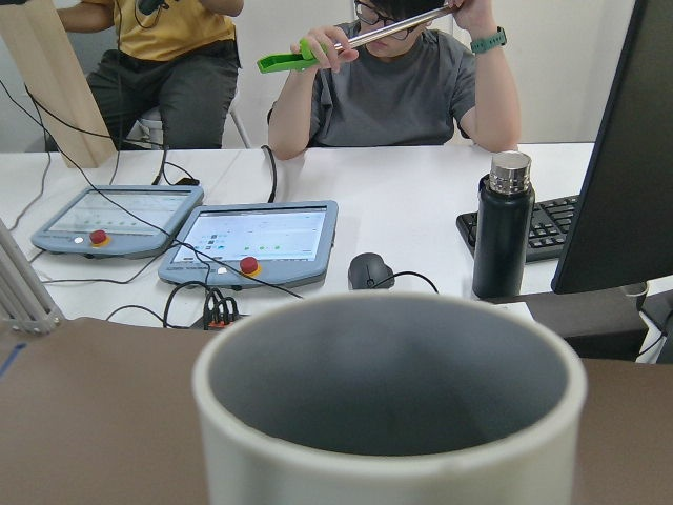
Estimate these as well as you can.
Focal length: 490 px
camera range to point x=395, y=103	1.14m
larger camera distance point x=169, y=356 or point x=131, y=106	point x=131, y=106
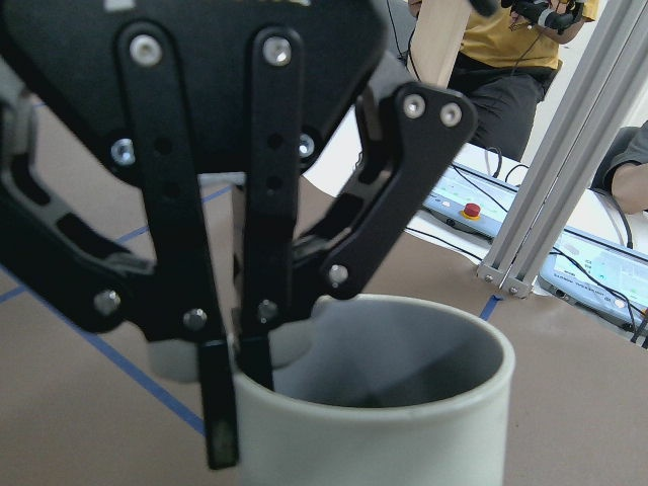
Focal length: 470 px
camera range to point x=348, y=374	0.19m
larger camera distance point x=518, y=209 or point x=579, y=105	point x=518, y=209
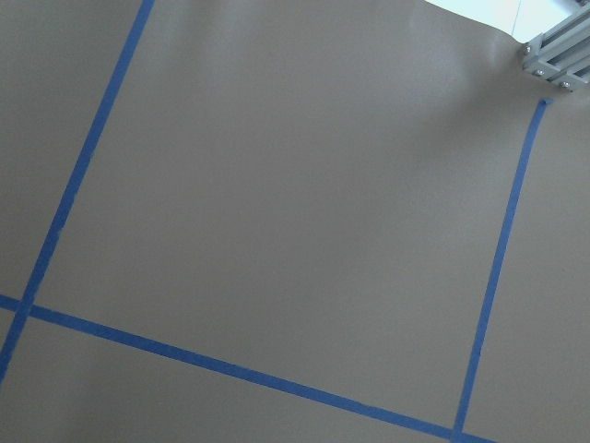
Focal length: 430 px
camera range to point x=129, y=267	0.37m
